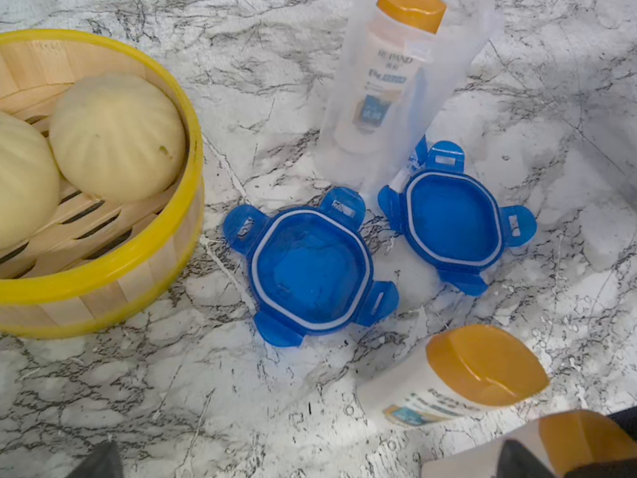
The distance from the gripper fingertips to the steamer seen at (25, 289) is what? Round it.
Close to 0.15 meters.
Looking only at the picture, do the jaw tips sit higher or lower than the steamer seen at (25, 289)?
The jaw tips are lower in the picture.
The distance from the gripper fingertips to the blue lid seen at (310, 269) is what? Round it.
Close to 0.19 meters.
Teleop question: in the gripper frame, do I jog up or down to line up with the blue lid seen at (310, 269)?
It's down.
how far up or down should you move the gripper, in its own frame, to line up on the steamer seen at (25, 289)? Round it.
You'd move 0.02 meters down.
